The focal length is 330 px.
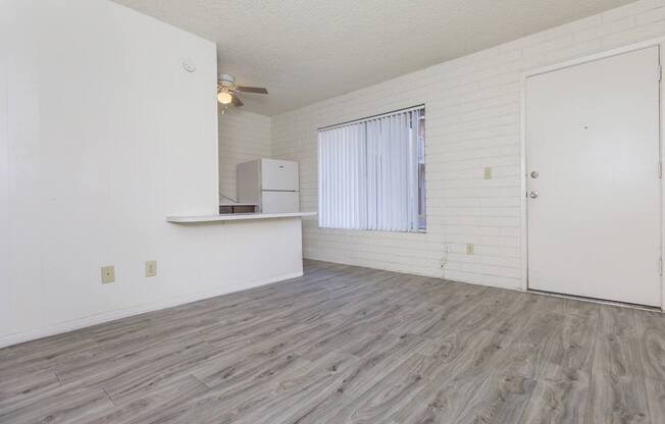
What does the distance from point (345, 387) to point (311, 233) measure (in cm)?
369

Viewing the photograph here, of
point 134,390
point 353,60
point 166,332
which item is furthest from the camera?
point 353,60

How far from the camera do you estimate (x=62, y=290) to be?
2277 millimetres

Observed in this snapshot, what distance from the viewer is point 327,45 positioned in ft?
10.6

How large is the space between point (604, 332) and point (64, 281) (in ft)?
11.9

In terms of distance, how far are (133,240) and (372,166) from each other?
288 centimetres

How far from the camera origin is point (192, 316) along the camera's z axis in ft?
8.39

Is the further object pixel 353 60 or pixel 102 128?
pixel 353 60

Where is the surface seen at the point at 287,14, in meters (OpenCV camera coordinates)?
(-0.37, -1.62, 2.70)

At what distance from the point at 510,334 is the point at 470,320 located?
1.01 feet

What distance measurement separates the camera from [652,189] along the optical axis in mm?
2561

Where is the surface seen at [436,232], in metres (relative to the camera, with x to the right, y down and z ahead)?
(1.18, 0.24, 3.75)

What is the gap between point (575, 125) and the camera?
9.41 ft

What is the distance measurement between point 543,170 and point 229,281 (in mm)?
3153

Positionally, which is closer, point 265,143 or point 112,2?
point 112,2

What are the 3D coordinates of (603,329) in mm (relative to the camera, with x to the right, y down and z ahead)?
(1794, 781, 2182)

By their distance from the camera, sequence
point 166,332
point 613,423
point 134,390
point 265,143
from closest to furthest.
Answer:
point 613,423 < point 134,390 < point 166,332 < point 265,143

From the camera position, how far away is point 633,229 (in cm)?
263

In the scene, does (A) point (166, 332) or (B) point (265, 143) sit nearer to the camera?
(A) point (166, 332)

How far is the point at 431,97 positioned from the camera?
12.3ft

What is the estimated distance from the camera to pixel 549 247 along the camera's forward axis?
302cm

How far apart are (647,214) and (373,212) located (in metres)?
2.64

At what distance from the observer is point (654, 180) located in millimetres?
2551
